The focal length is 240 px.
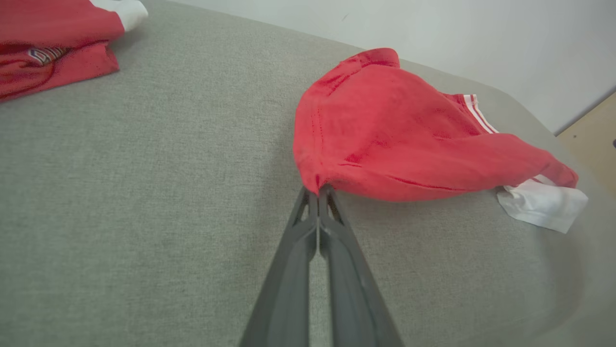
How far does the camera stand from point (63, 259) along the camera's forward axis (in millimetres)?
126

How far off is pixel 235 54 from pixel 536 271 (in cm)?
40.1

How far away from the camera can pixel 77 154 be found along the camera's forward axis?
0.157 m

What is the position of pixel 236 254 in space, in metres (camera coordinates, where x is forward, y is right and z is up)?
(0.153, -0.046, -0.057)

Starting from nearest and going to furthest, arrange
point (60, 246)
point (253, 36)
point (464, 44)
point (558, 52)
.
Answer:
1. point (60, 246)
2. point (253, 36)
3. point (464, 44)
4. point (558, 52)

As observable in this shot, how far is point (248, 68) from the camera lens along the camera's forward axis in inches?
10.41

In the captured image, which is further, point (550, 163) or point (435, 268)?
point (550, 163)

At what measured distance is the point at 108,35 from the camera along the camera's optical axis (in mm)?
201

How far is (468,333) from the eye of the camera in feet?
0.579

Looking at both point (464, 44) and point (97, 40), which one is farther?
point (464, 44)

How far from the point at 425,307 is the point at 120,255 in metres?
0.210

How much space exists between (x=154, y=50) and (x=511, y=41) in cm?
97.1

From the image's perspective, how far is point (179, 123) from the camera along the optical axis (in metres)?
0.193

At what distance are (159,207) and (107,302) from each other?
0.189 ft

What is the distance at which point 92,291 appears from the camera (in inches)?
4.83

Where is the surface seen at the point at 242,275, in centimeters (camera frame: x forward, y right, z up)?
(14.8, -4.0, -6.8)

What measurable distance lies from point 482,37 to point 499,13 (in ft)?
0.224

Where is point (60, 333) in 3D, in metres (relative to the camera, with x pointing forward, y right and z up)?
(0.110, -0.124, -0.084)

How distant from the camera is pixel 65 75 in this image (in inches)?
7.21

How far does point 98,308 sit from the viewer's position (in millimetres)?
120

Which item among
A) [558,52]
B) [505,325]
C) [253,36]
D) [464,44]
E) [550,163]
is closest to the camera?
[505,325]

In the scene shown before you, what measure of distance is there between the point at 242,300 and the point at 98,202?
4.30 inches

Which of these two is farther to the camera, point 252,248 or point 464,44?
point 464,44
